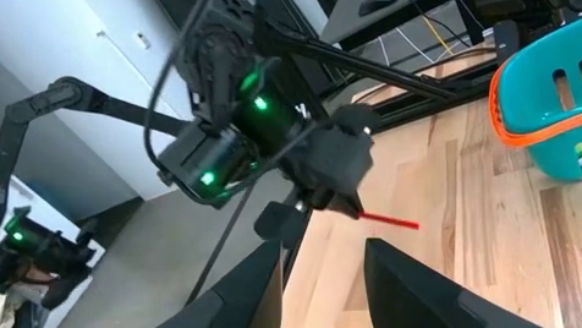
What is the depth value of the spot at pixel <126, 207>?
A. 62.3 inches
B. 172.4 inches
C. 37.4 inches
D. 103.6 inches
B. 172.4 inches
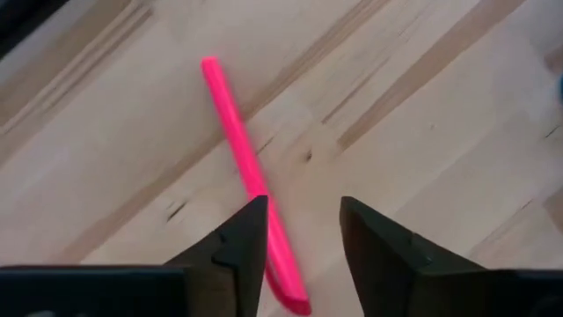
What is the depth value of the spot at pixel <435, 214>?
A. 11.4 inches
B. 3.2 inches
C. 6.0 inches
C. 6.0 inches
